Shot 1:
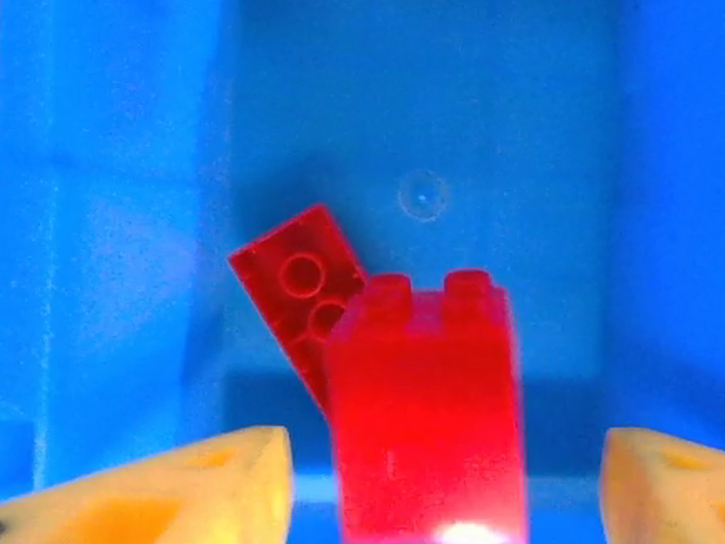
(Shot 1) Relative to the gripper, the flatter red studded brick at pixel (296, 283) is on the left.
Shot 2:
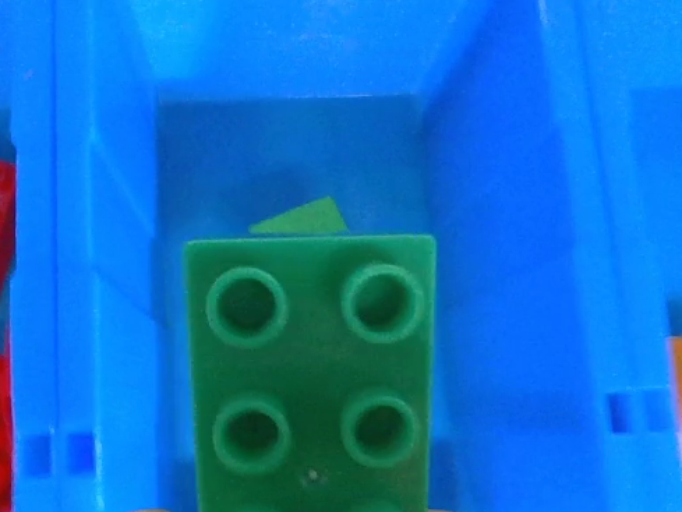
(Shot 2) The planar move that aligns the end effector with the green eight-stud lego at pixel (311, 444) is 0 cm right and 2 cm up.
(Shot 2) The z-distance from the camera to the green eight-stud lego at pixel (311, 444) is 7 cm.
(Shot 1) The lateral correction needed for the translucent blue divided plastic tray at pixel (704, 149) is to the right.
